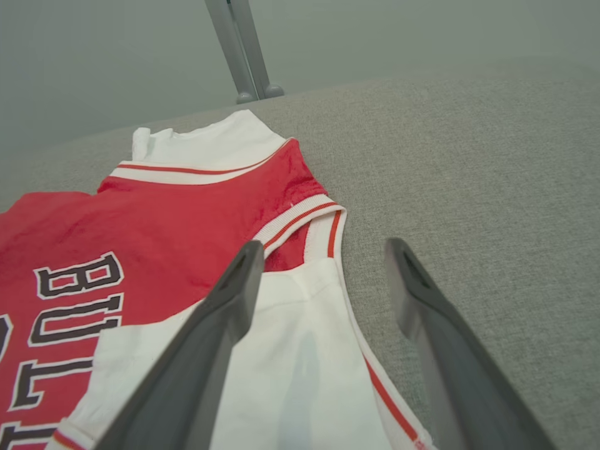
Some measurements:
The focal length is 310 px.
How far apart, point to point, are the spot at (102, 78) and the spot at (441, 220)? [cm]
67.1 cm
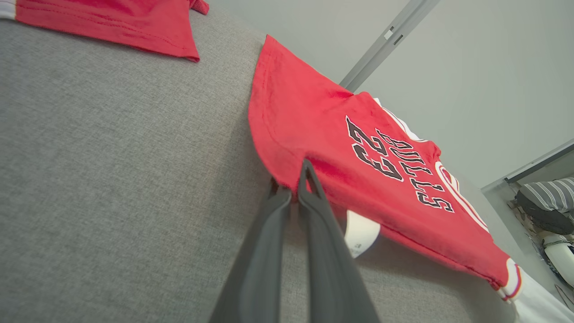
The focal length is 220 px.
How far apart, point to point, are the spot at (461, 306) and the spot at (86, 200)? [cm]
33.8 cm
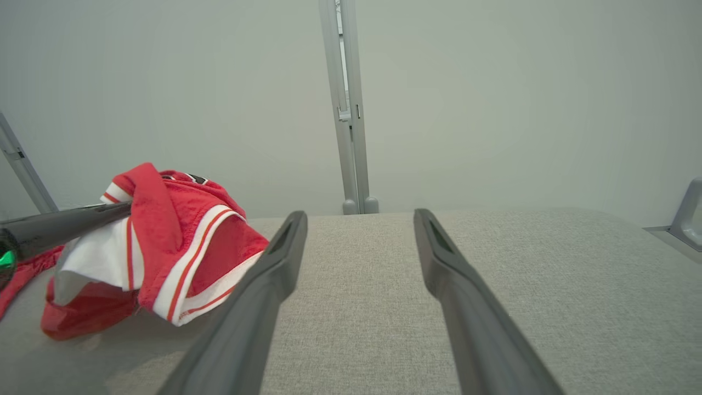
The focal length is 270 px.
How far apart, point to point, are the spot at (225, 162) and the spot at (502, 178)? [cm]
69.4 cm
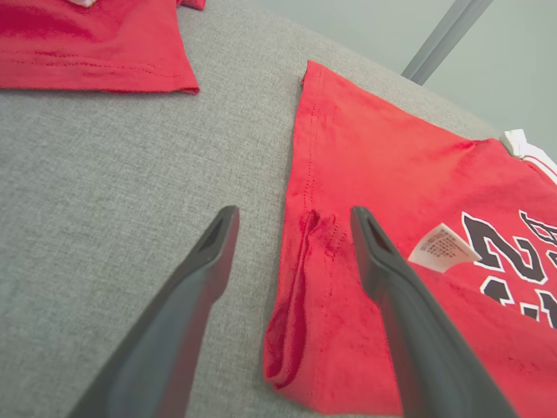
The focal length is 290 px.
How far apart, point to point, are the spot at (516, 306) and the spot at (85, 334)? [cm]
23.8 cm
